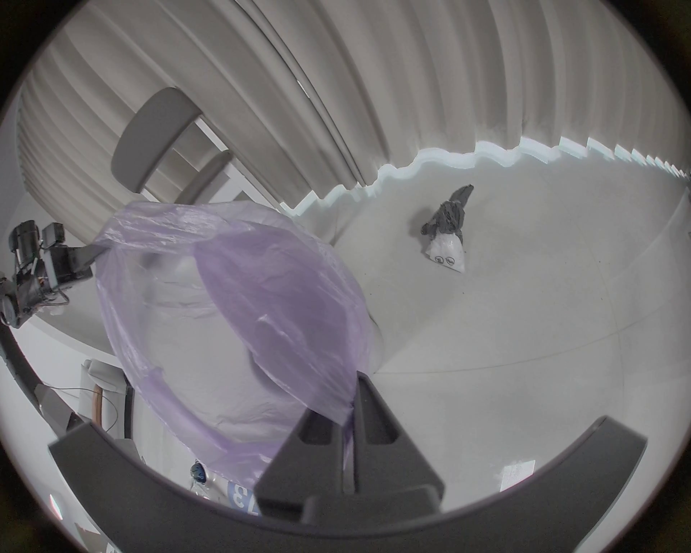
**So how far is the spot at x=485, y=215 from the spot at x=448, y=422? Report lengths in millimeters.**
544 mm

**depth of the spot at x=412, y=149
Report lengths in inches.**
23.3 in

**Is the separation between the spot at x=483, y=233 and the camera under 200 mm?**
no

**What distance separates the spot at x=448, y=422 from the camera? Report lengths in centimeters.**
29.4 cm

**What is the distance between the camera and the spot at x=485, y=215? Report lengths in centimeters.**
44.8 cm

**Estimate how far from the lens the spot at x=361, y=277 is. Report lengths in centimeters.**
55.4 cm

